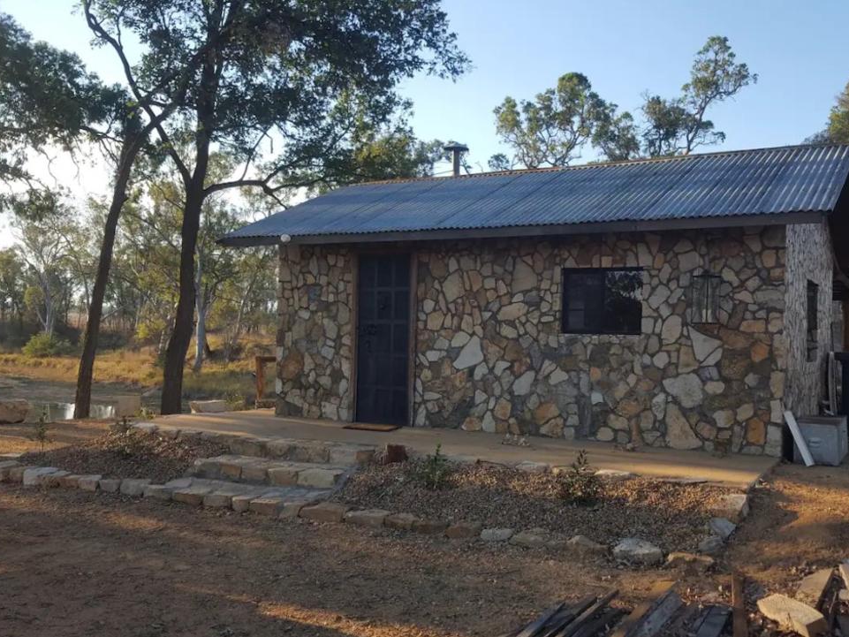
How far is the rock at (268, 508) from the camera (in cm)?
707.0
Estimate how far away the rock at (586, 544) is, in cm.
568.8
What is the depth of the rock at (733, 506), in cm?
612.9
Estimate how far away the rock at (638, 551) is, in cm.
548.4
